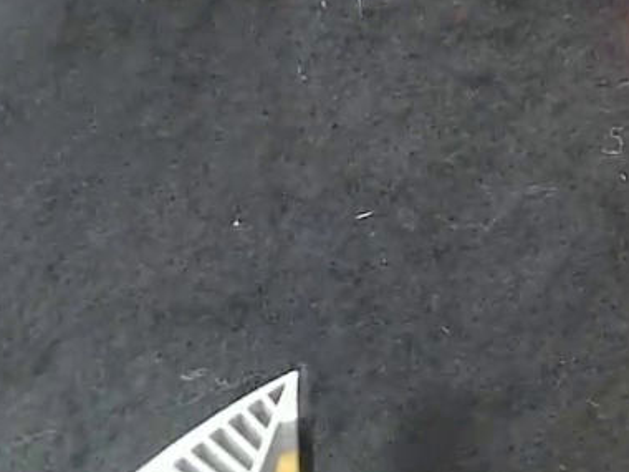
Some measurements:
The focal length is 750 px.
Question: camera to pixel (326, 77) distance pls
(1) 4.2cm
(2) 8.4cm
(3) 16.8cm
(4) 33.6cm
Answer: 3

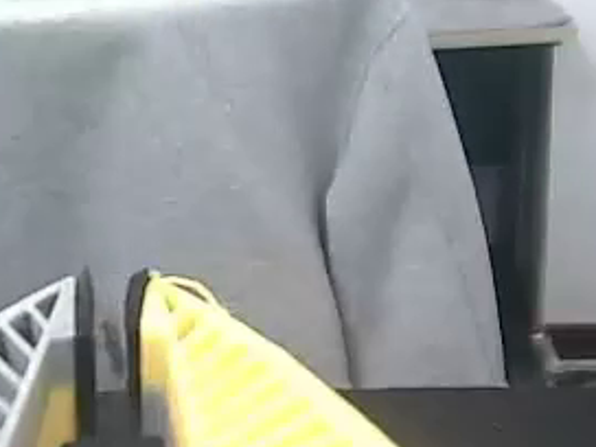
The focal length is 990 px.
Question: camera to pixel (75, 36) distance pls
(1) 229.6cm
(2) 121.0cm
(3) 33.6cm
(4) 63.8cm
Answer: 4

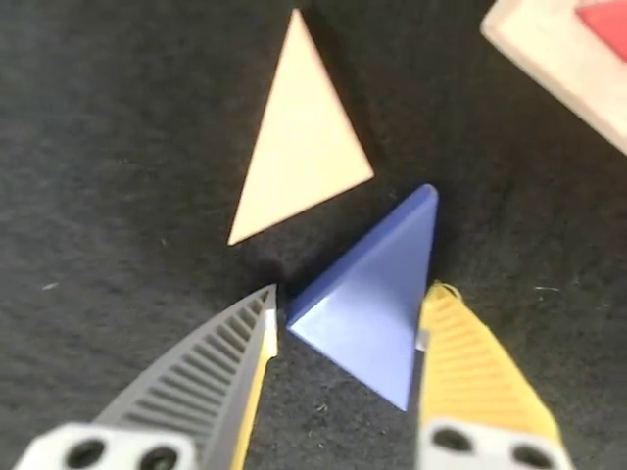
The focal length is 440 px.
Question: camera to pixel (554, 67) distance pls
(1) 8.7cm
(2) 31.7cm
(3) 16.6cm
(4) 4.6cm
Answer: 1

